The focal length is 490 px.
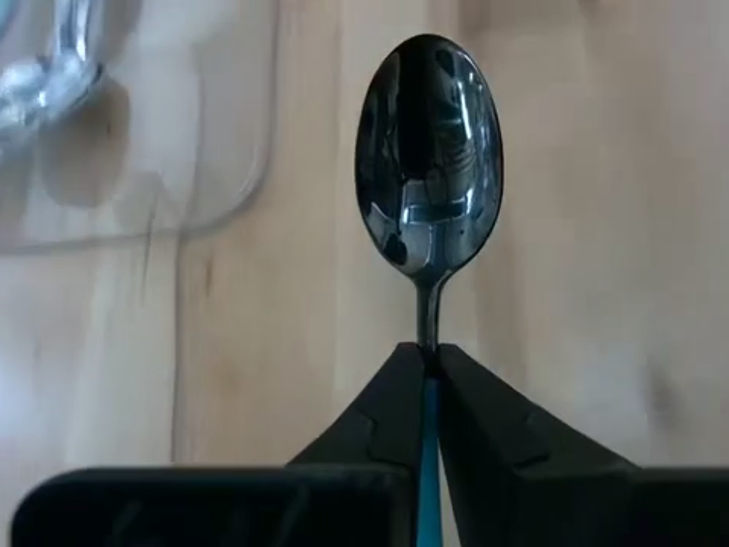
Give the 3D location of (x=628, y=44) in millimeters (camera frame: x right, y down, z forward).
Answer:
(91, -79, 166)

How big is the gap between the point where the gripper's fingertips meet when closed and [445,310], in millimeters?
43

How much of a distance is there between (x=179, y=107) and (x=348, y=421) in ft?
0.548

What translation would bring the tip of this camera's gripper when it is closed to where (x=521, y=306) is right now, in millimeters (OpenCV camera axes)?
(32, -10, 36)

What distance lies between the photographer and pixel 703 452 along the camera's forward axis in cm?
12.4

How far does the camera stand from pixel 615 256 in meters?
0.144

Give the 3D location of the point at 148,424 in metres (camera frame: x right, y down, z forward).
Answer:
(-0.068, 0.047, 0.155)

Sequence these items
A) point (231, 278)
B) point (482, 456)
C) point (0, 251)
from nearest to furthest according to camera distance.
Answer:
point (482, 456), point (231, 278), point (0, 251)

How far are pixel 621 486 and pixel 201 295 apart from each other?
0.150m

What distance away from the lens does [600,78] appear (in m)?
0.164

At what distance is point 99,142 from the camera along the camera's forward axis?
7.73 inches

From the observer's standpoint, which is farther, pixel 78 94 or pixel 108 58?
pixel 108 58

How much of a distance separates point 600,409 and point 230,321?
11.5cm

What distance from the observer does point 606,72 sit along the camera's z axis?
16.4 centimetres

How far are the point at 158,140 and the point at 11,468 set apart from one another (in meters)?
0.122

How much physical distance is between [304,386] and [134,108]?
0.133m

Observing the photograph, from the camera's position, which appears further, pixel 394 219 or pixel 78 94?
pixel 78 94

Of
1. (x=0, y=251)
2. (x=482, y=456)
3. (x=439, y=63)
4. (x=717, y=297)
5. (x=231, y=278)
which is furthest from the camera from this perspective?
(x=0, y=251)

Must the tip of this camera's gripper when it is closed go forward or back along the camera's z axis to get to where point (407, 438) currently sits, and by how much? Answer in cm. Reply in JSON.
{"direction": "back", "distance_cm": 4.5}

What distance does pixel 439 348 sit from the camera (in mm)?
102

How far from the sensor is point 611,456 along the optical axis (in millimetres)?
60

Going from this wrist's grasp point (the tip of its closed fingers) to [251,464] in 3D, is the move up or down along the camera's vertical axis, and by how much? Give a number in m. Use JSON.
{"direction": "down", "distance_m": 0.036}

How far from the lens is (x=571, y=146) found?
158 mm

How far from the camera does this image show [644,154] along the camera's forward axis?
0.500 feet

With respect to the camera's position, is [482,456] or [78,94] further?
[78,94]

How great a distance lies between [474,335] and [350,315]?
0.039 m

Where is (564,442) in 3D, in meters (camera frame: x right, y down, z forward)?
(0.026, 0.022, 0.062)
